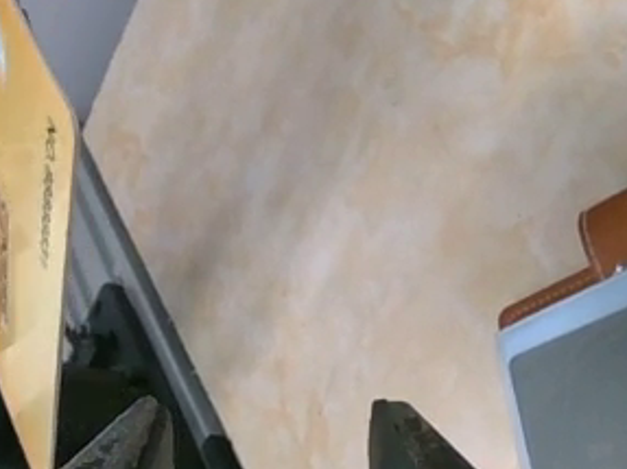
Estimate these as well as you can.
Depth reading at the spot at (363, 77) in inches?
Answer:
15.4 inches.
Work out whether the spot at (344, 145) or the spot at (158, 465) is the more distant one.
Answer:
The spot at (344, 145).
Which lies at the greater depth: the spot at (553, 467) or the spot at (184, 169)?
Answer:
The spot at (184, 169).
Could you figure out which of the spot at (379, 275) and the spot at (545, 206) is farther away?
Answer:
The spot at (379, 275).
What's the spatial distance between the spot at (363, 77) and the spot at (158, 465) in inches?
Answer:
11.4 inches.
